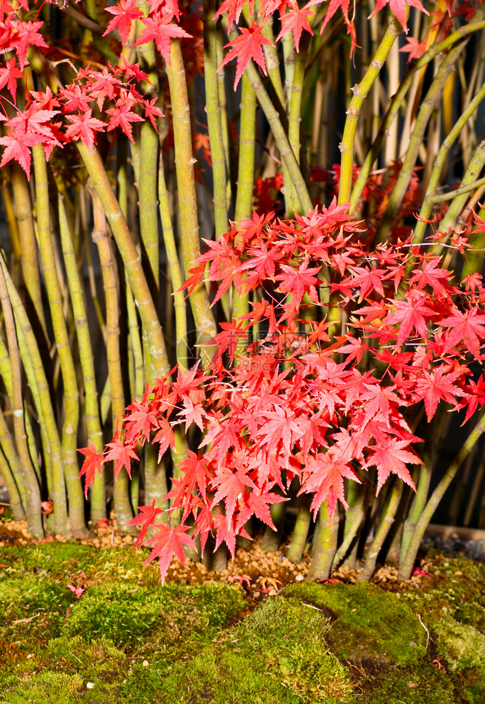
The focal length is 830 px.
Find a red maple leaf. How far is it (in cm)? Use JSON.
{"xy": [327, 480], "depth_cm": 72.5}
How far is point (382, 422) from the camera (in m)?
0.709
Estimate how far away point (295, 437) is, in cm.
71.4
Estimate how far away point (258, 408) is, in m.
0.715
